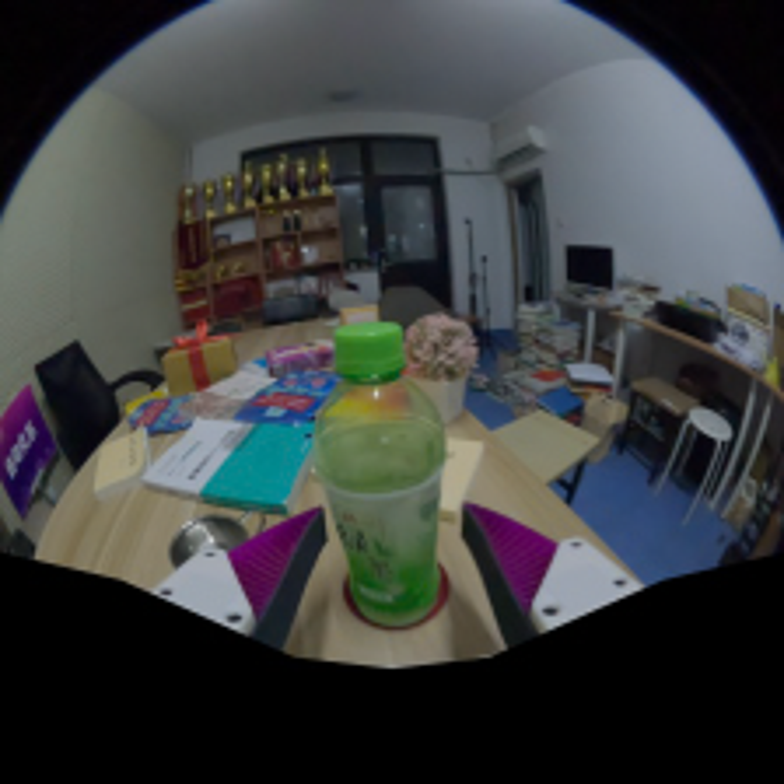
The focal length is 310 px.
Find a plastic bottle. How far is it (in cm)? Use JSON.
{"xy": [379, 446], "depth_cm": 12.0}
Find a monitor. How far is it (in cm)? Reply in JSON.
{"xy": [586, 264], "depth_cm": 185.4}
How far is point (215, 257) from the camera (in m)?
2.515
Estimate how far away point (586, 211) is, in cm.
172.7
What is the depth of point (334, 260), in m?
2.807
